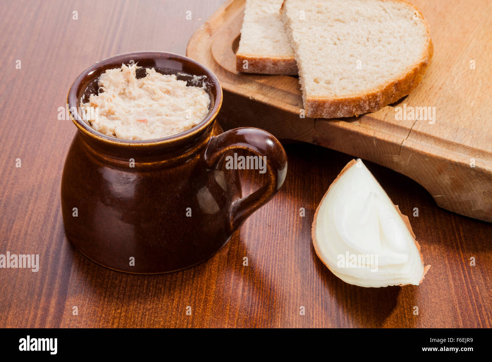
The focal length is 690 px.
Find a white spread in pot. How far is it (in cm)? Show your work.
Location: (144, 105)
Edge pixels: (80, 104), (208, 105)
Size in pixels = sqrt((208 - 80)**2 + (105 - 104)**2) = 128 px
True size ~ 6.5 cm
Depth = focal length * true size / size in pixels = 690 * 6.5 / 128 = 35.0 cm
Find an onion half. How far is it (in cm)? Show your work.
Location: (365, 233)
Edge pixels: (332, 183), (400, 285)
Size in pixels = sqrt((400 - 332)**2 + (285 - 183)**2) = 123 px
True size ~ 6.9 cm
Depth = focal length * true size / size in pixels = 690 * 6.9 / 123 = 38.7 cm
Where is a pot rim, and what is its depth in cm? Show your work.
Location: (139, 142)
Edge pixels: (68, 101), (221, 102)
Size in pixels = sqrt((221 - 68)**2 + (102 - 101)**2) = 153 px
True size ~ 7.6 cm
Depth = focal length * true size / size in pixels = 690 * 7.6 / 153 = 34.3 cm
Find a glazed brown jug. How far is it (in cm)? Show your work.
Location: (160, 181)
Edge pixels: (63, 213), (280, 144)
Size in pixels = sqrt((280 - 63)**2 + (213 - 144)**2) = 228 px
True size ~ 11.7 cm
Depth = focal length * true size / size in pixels = 690 * 11.7 / 228 = 35.4 cm
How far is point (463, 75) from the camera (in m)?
0.486
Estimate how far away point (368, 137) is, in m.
0.426
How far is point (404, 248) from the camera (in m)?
0.381
